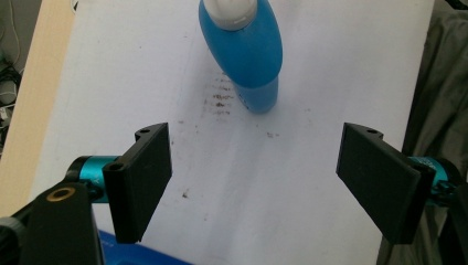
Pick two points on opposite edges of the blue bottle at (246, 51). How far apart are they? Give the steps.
Real size: about 4.8 cm
Edge pixels: (217, 61), (281, 40)
Size in pixels = sqrt((281 - 217)^2 + (61 - 40)^2) = 67 px
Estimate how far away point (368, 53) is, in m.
0.309
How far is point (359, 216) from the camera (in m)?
0.299
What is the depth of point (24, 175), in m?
0.388
